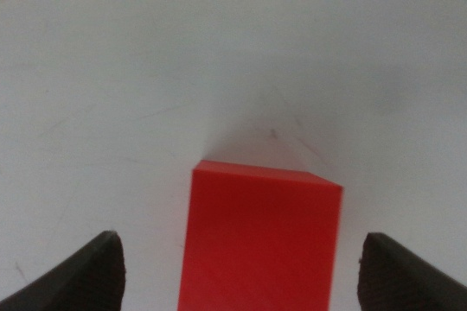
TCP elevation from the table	5.4 cm
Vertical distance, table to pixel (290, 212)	4.7 cm
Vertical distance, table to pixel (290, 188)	4.7 cm
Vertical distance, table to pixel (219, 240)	4.7 cm
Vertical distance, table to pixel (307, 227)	4.7 cm
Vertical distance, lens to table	17.2 cm
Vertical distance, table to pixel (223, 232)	4.7 cm
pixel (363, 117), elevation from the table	0.0 cm
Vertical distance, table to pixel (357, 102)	0.0 cm
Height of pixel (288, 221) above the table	4.7 cm
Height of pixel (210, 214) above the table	4.7 cm
